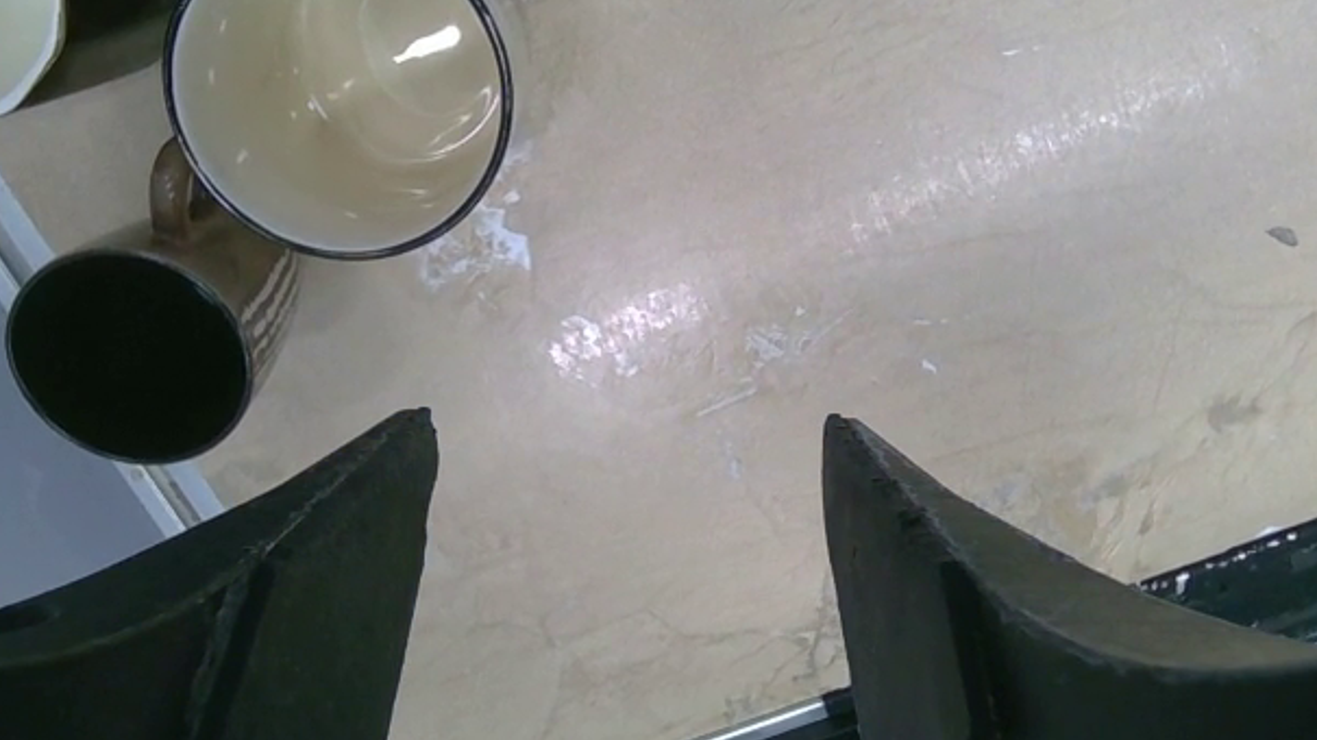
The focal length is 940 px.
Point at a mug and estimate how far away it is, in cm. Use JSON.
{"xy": [153, 314], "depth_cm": 27.0}
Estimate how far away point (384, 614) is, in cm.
11.9
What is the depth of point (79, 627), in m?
0.068
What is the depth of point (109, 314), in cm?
26.8
